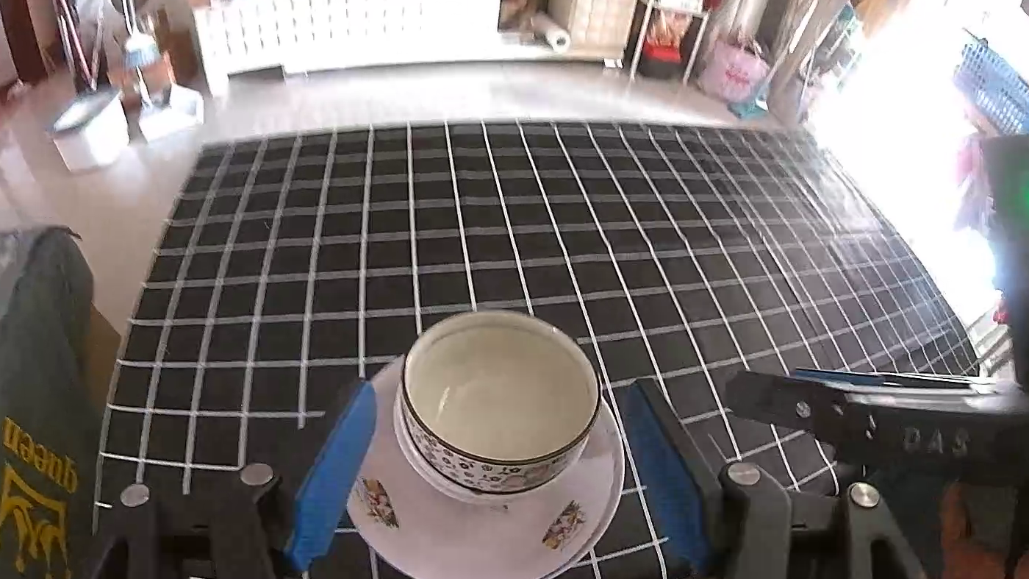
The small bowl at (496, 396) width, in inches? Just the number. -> 3.8
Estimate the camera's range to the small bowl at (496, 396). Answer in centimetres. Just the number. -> 24.0
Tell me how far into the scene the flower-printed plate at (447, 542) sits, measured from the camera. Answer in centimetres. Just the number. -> 24.9
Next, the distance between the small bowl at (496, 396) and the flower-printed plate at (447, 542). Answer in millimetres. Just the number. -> 111
